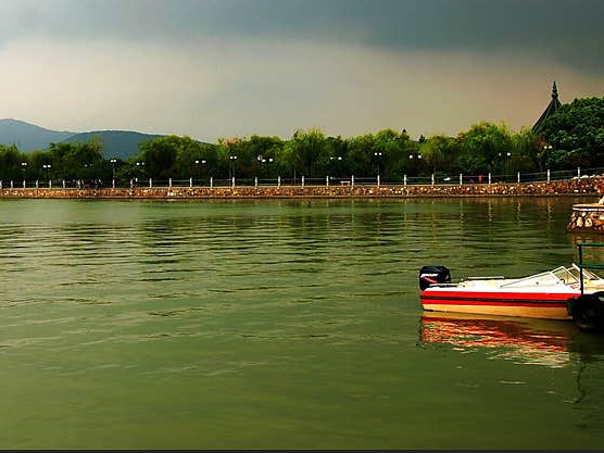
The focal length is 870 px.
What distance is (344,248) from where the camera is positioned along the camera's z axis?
109 feet

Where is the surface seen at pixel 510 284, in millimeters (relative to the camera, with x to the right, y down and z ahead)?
(4261, 1182, 18079)

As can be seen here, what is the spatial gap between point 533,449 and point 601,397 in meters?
2.59

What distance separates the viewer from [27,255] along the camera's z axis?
31662mm

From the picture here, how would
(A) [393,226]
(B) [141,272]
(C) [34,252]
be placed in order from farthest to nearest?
(A) [393,226], (C) [34,252], (B) [141,272]

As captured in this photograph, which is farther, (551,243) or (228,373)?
(551,243)

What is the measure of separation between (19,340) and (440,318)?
8210mm

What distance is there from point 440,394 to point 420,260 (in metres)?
16.5

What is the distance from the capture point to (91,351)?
14.7 m

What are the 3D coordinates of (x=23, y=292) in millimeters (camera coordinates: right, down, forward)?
(-7008, 1668, 21707)

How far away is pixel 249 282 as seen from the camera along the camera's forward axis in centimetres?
2319

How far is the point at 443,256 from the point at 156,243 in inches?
512

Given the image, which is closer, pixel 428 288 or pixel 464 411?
pixel 464 411

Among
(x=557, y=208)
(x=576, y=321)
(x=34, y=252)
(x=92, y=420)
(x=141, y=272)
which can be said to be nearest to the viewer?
(x=92, y=420)

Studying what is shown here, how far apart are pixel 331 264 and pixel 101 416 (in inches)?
663

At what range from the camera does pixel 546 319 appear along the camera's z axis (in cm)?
1727

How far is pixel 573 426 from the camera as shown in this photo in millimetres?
10639

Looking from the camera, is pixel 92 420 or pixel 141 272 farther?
pixel 141 272

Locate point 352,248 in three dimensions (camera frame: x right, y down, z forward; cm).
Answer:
(191, 83, 3319)

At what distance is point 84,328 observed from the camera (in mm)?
16809

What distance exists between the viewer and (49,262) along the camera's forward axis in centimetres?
2913

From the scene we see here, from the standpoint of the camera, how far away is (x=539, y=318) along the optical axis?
56.9 ft

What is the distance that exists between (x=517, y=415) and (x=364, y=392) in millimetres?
2119
